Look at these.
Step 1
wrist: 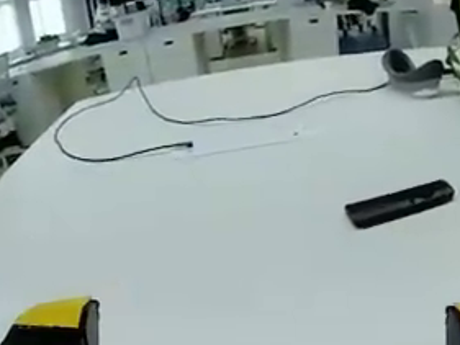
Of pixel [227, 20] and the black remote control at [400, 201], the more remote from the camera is pixel [227, 20].
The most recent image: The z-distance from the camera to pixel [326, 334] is 0.28 metres.
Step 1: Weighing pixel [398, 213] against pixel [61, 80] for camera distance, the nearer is pixel [398, 213].
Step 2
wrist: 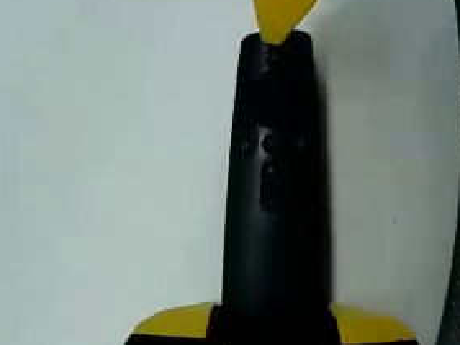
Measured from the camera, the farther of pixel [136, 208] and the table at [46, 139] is the table at [46, 139].
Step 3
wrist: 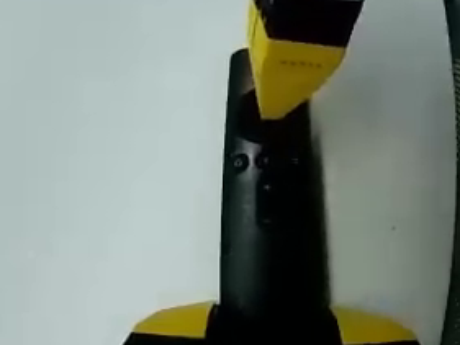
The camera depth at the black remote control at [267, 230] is 0.13 metres.
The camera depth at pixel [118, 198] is 0.16 metres.
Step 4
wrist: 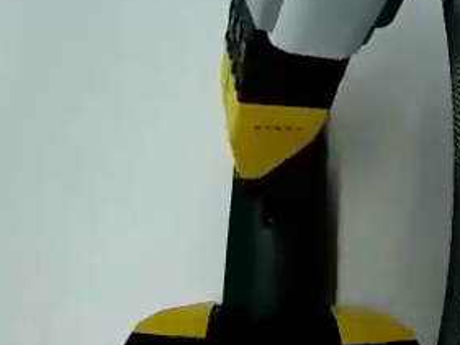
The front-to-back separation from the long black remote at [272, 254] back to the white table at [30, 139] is 0.06 metres.
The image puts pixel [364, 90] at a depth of 0.17 metres.
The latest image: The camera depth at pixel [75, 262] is 0.15 metres.
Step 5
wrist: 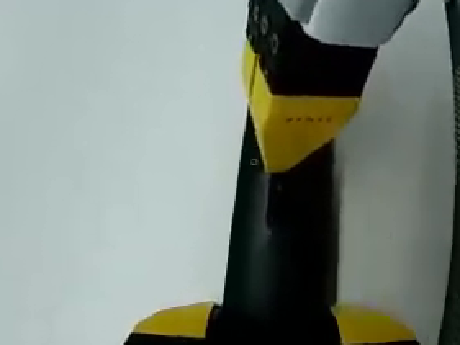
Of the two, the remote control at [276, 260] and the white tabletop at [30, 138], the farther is the white tabletop.
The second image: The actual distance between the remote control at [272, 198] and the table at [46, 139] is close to 0.14 metres.
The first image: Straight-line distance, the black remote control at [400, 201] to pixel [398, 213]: 0.02 metres.
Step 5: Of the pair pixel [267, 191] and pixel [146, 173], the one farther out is pixel [146, 173].
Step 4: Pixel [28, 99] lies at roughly 0.20 metres from the camera.
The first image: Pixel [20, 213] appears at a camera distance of 0.55 metres.
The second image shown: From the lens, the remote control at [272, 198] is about 0.12 metres away.
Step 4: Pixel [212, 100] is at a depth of 0.18 metres.
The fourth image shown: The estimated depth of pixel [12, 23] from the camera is 0.24 metres.
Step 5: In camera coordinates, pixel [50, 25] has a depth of 0.23 metres.
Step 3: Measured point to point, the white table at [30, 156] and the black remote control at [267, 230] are 0.14 metres apart.
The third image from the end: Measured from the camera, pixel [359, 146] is 0.15 metres away.
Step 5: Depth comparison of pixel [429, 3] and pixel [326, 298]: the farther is pixel [429, 3].
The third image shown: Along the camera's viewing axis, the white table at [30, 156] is 0.18 metres out.
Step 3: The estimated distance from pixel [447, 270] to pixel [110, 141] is 0.17 metres.
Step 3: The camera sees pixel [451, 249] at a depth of 0.13 metres.
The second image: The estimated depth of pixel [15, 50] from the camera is 0.22 metres.
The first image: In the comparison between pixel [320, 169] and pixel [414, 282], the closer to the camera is pixel [414, 282].
